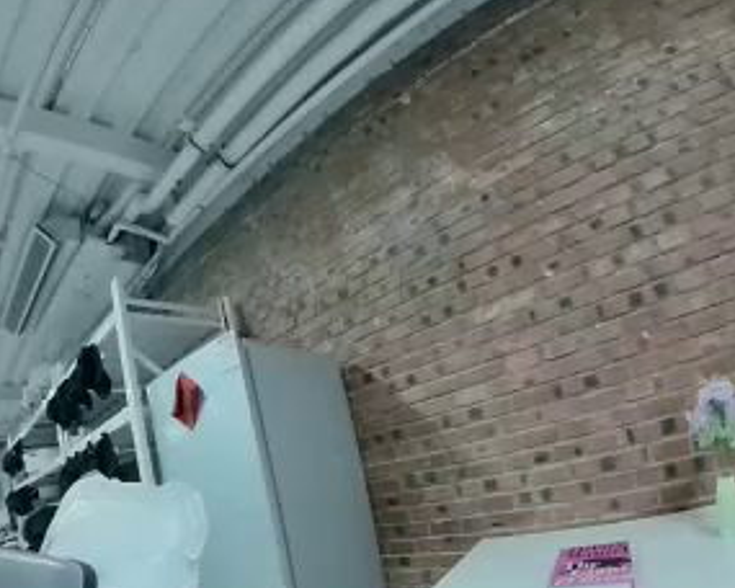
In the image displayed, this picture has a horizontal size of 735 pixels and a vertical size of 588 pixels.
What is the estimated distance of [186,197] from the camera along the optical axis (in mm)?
1980

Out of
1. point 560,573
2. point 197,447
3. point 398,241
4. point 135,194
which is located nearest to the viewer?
point 560,573

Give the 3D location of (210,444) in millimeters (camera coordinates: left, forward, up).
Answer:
(472, 1085, -461)

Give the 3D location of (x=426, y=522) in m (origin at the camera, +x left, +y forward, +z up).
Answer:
(-0.270, 1.343, -0.809)

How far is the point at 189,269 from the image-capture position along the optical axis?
2.344 m

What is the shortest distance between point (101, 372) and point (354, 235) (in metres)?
1.275

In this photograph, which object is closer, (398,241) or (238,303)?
(398,241)

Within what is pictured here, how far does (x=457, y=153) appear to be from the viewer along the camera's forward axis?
5.307ft

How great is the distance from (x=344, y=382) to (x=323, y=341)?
0.213 metres

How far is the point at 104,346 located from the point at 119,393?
0.269m

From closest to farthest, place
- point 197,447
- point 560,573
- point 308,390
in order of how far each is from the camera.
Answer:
point 560,573
point 197,447
point 308,390

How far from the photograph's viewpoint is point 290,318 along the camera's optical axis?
186.4 centimetres

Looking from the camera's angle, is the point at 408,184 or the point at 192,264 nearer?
the point at 408,184

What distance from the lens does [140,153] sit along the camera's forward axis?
196.1 cm

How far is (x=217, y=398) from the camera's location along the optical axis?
3.629 ft

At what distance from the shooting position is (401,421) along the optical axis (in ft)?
4.892

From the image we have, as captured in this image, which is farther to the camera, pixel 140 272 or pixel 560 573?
pixel 140 272

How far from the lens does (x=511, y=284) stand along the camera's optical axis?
1.422m

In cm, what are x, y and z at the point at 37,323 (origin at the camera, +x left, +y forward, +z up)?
(255.7, 239.4, -7.3)

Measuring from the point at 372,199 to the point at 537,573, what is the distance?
1.447m

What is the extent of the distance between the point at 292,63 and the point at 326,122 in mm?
322

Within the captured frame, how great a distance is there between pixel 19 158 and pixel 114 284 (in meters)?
1.131

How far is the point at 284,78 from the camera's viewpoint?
1.795 meters
